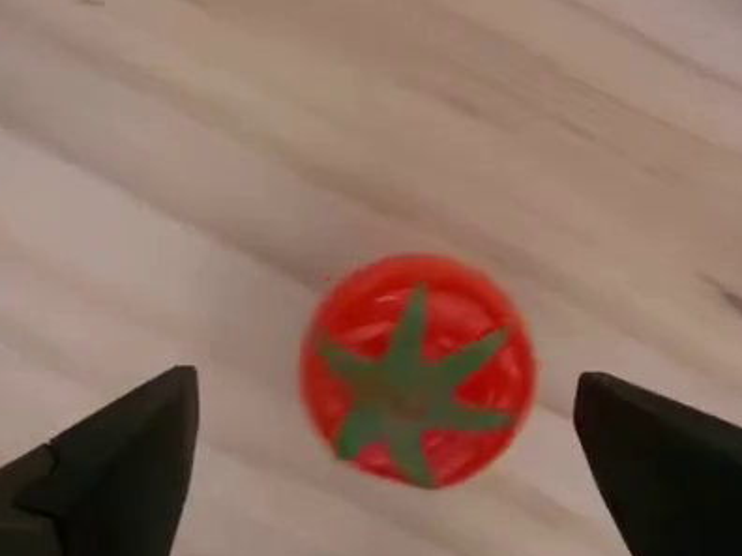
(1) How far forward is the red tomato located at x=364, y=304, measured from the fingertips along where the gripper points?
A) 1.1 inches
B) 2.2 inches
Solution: A) 1.1 inches
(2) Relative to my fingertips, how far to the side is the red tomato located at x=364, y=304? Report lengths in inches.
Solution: Left by 0.1 inches
